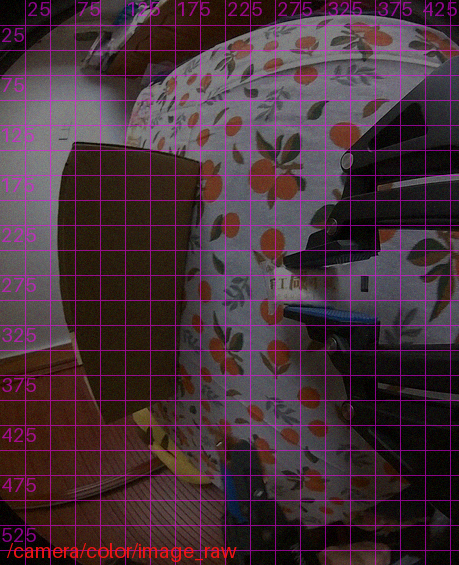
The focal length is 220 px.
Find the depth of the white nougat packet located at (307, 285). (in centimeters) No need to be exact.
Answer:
11 centimetres.
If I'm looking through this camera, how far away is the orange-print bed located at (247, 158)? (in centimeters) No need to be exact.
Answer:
15 centimetres.
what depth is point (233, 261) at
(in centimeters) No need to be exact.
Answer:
18 centimetres.
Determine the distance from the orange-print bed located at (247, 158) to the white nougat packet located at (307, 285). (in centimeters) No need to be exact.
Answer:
11 centimetres.
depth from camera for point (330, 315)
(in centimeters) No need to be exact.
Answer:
8 centimetres.
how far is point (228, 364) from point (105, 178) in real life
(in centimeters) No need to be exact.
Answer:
19 centimetres.
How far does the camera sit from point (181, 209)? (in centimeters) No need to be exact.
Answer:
19 centimetres.
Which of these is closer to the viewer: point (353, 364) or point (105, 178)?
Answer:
Point (353, 364).
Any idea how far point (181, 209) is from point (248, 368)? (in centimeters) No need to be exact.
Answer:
16 centimetres.
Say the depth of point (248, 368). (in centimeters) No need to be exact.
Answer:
18 centimetres.
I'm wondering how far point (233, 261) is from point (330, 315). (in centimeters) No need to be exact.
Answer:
11 centimetres.
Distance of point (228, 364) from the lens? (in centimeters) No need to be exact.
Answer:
20 centimetres.
